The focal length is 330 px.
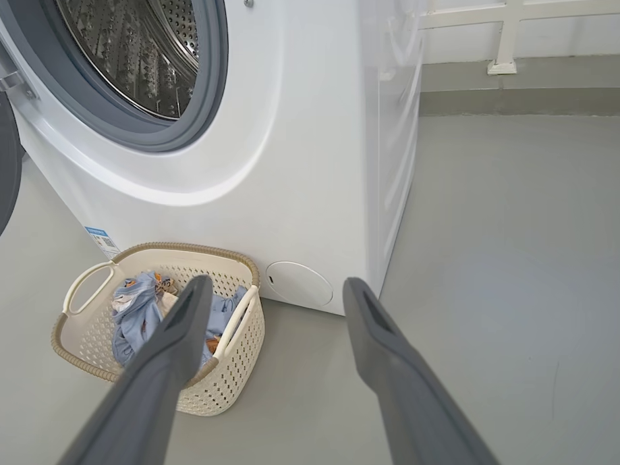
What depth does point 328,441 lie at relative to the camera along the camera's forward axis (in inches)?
15.87

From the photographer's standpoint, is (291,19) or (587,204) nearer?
(291,19)

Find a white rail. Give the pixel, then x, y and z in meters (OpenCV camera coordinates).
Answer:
(504, 30), at (0.466, -0.488, 0.857)

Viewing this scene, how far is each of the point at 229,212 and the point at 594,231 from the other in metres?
0.576

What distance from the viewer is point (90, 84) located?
1.455 feet

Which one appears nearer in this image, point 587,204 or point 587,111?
point 587,204

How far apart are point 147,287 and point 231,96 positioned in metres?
0.332

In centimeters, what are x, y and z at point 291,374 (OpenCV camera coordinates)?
(-2.6, 19.5, 46.8)

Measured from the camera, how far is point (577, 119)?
2.715 feet

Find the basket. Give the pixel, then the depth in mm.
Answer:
(186,248), 510 mm

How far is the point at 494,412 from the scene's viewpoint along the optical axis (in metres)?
0.407

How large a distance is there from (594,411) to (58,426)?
0.680 metres

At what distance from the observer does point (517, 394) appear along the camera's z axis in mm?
419

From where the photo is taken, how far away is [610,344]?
44.7cm

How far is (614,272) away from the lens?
522 mm

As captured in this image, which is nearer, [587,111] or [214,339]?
[214,339]

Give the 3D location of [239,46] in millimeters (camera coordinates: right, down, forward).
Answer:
(-63, -167, 297)

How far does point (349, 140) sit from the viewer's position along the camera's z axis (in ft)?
1.010

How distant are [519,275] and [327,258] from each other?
31.2 centimetres
